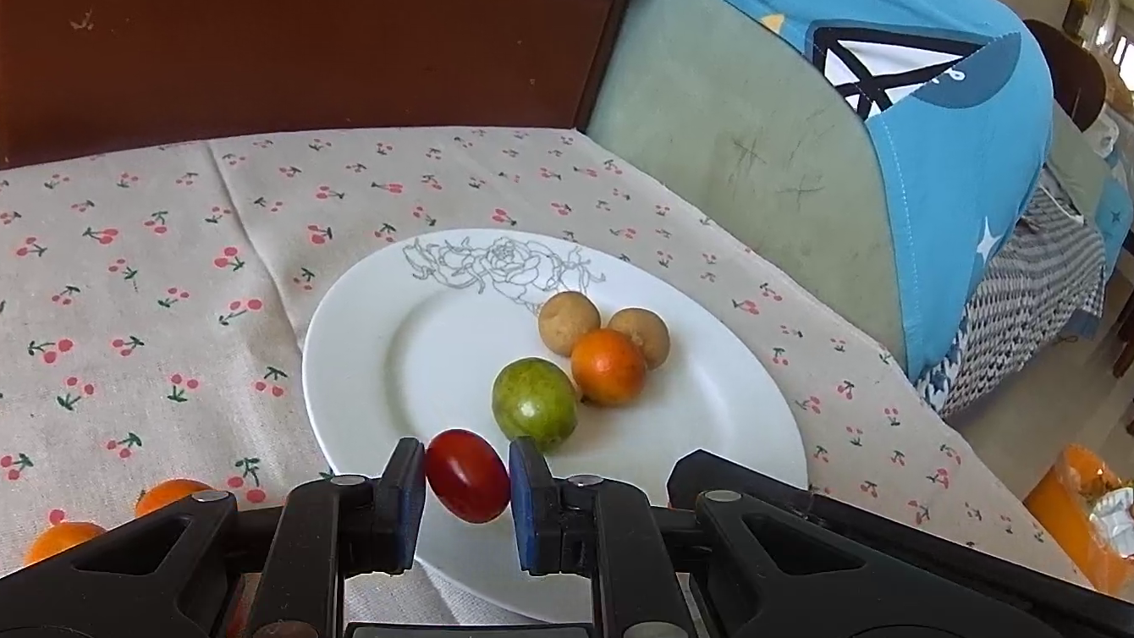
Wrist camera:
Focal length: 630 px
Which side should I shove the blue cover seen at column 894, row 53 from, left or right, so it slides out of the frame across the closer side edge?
left
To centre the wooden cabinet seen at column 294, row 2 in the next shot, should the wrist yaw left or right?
left
